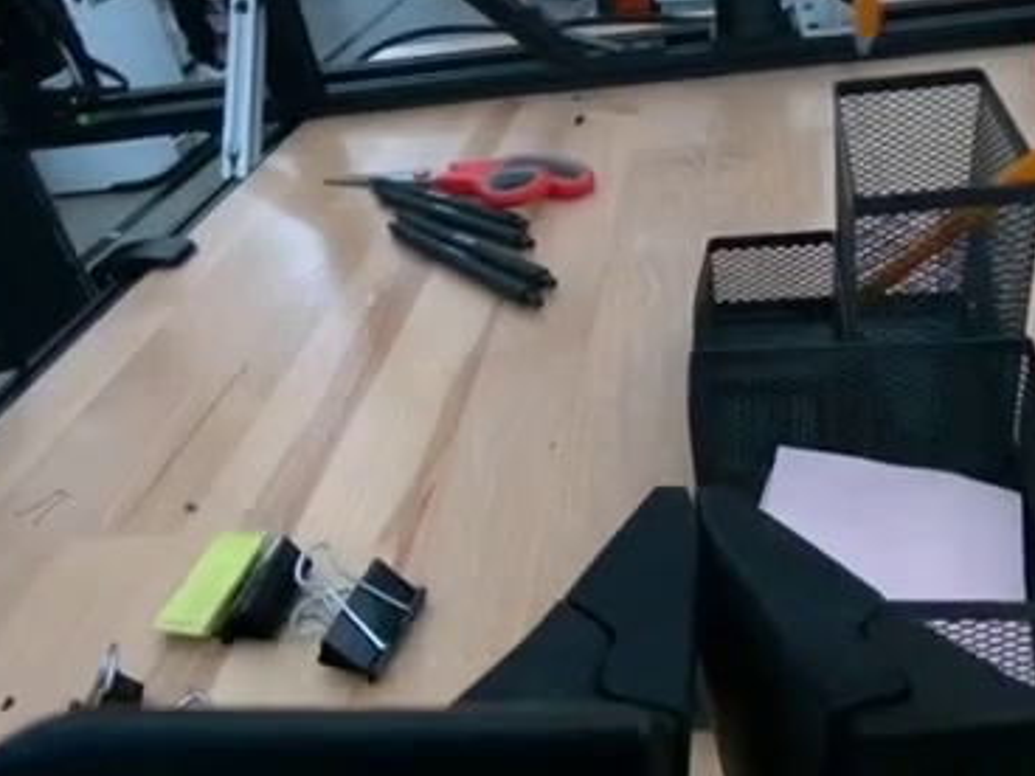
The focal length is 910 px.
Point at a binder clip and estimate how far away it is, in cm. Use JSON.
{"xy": [378, 603], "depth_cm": 28.5}
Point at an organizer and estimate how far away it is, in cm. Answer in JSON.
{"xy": [935, 226], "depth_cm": 25.6}
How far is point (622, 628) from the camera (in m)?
0.069
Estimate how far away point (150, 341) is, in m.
0.467
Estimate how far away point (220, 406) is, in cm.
40.7
